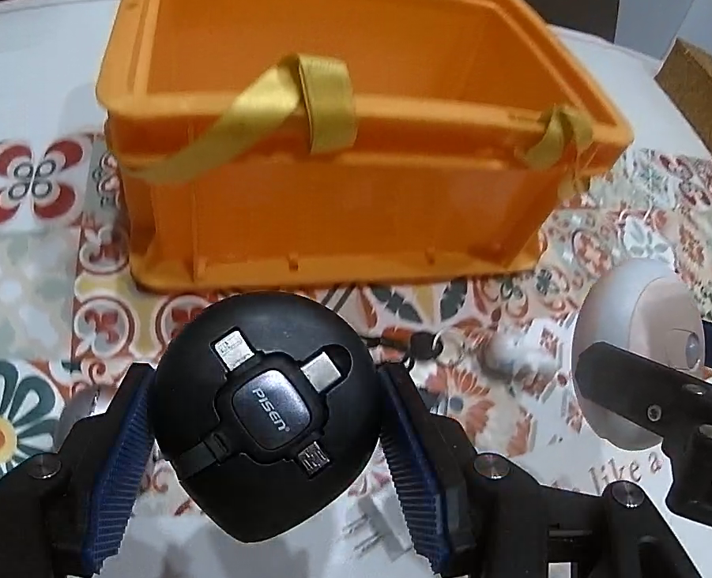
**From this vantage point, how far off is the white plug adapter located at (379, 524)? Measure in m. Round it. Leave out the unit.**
0.24

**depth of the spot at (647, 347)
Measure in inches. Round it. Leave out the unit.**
6

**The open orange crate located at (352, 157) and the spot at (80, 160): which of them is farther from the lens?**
spot at (80, 160)

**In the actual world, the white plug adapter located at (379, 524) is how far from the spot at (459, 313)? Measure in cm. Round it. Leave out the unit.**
16

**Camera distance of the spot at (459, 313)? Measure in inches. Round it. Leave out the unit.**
13

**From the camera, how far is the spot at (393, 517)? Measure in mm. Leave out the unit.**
232

